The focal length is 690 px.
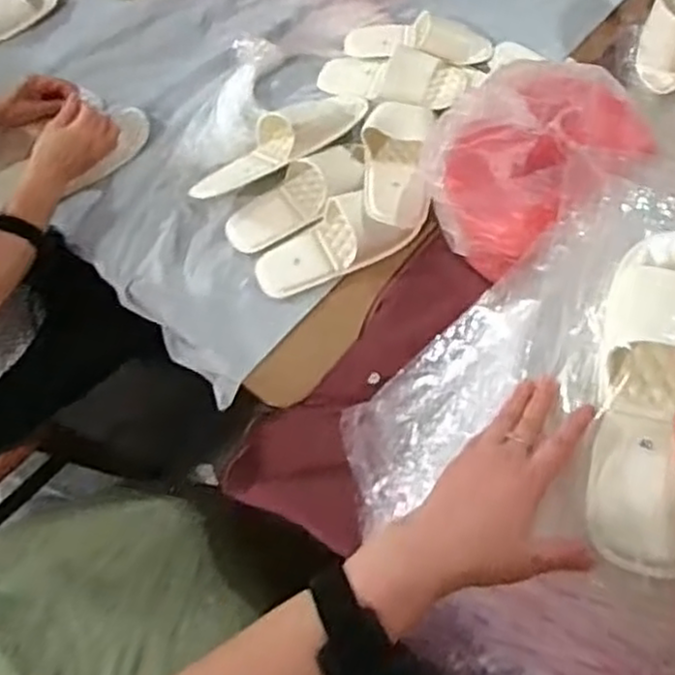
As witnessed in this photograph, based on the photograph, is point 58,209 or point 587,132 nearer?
point 587,132

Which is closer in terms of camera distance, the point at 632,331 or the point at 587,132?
the point at 632,331

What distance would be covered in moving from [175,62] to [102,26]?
0.188 meters

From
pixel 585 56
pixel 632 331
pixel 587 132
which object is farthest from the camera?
pixel 585 56

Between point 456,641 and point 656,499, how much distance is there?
7.96 inches

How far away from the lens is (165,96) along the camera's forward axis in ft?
3.944

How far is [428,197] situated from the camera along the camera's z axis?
3.235 ft

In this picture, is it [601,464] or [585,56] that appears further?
[585,56]

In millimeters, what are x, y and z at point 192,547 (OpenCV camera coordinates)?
(-160, 239, 996)

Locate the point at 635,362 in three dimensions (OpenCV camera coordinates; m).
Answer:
(0.250, 0.024, 0.568)

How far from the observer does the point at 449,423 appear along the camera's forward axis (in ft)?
2.075

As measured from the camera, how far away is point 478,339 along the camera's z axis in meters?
0.647

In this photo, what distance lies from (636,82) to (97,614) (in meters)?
1.033

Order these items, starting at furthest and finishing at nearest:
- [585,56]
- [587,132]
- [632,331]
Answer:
[585,56]
[587,132]
[632,331]

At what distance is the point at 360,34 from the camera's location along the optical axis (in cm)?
117.3

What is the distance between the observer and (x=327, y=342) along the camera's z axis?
3.207 feet

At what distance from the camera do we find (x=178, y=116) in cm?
115.2

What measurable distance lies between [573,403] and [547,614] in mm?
150

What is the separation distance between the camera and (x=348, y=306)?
3.239 ft

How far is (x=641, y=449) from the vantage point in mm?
542

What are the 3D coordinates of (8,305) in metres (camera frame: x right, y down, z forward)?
(-0.417, -0.059, 1.055)

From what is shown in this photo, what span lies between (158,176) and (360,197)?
0.330m

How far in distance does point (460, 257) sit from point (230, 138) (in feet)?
1.359
